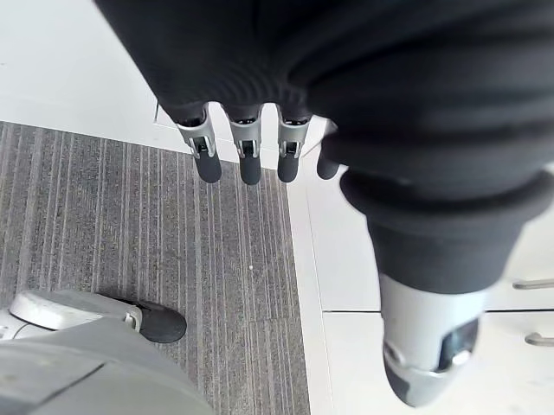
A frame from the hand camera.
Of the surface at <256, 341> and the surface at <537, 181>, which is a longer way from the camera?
surface at <256, 341>
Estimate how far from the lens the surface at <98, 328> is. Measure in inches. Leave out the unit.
8.1
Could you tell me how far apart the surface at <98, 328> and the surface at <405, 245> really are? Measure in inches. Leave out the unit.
9.6
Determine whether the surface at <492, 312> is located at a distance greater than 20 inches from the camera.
nope
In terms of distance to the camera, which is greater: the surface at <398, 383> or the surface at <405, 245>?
surface at <398, 383>
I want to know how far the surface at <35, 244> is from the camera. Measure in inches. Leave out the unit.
19.0
